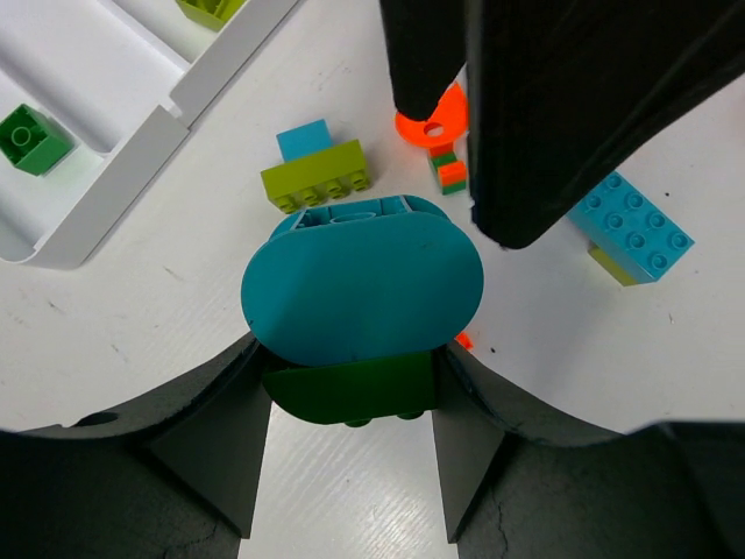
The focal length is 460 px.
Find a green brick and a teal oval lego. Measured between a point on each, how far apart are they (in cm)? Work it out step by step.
Green brick: pixel (304, 181), depth ≈ 27.6 cm
Teal oval lego: pixel (370, 278), depth ≈ 11.6 cm
Difference across the image ≈ 7.3 cm
Depth difference = 27.6 - 11.6 = 16.0 cm
Distance = sqrt(difference across the image^2 + depth difference^2) = sqrt(7.3^2 + 16.0^2) = 17.6 cm
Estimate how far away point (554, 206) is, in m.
0.083
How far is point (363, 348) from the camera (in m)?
0.122
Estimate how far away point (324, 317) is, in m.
0.118
